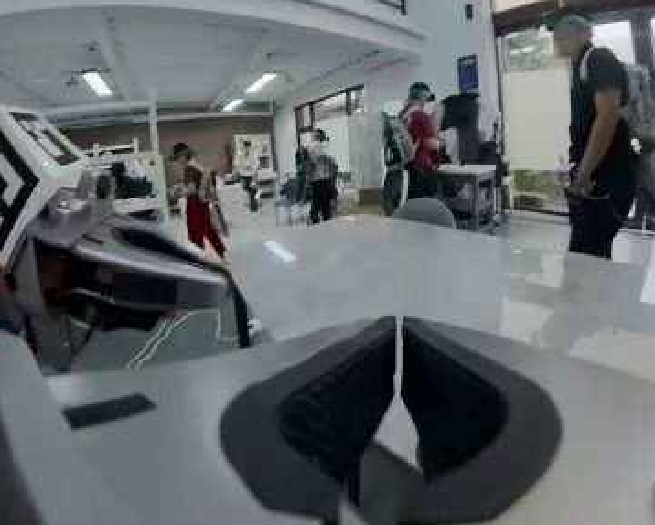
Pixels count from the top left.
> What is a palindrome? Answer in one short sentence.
A palindrome is a word or phrase that reads the same forwards and backwards.
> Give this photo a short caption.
Gripper over a table in a busy room
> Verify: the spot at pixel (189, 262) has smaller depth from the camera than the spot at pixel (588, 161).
yes
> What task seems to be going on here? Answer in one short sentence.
A gripper is held over an empty-looking table while people stand or walk around the room.
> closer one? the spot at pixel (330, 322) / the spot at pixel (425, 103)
the spot at pixel (330, 322)
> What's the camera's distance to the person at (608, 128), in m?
about 0.620 m
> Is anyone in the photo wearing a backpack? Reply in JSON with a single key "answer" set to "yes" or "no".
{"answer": "yes"}
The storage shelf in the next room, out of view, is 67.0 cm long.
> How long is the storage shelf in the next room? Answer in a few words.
67.0 cm
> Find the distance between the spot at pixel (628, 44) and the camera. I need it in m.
about 1.128 m
